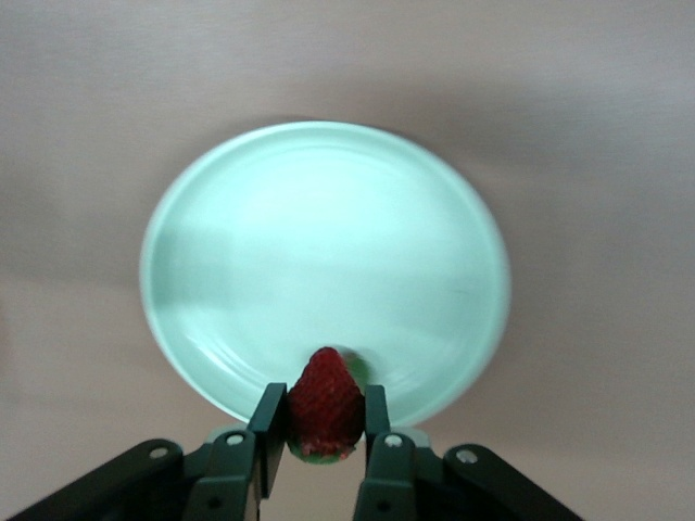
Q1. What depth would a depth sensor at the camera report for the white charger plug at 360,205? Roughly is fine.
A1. No white charger plug visible.

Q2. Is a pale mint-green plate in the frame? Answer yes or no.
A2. Yes.

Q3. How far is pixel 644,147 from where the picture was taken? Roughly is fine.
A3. 9 inches.

